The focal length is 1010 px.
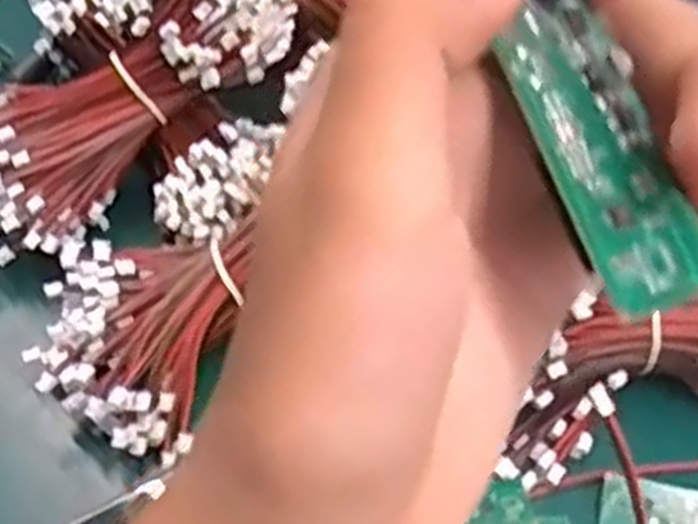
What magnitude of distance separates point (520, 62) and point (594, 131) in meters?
0.017

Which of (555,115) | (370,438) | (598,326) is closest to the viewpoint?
(370,438)

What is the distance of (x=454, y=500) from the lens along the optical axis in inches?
6.81

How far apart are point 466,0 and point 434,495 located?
0.257 ft

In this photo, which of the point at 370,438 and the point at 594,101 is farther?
the point at 594,101

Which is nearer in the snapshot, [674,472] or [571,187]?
[571,187]

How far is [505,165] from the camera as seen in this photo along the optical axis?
0.177 m

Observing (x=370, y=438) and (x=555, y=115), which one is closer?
(x=370, y=438)

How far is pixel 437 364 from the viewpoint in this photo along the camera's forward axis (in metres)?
0.149

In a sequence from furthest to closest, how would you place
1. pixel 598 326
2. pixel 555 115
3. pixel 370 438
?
pixel 598 326 → pixel 555 115 → pixel 370 438

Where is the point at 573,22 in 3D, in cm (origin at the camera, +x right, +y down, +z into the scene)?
(3.8, -4.0, 17.3)

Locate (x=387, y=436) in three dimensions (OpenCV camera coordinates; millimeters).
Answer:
(5, 25, 145)

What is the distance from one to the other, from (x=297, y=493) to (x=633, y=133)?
0.262 feet

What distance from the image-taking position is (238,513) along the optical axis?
14.8 centimetres

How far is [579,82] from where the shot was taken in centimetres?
17.0

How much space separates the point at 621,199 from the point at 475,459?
50mm

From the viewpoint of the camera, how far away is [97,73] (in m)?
0.436

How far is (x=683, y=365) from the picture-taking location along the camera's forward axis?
0.420 meters

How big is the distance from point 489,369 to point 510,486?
0.232m

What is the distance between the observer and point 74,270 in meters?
0.414

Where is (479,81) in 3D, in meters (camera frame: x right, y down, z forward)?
(0.021, -0.030, 0.167)

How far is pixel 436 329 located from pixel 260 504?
3.5 cm

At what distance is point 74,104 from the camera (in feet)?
1.412
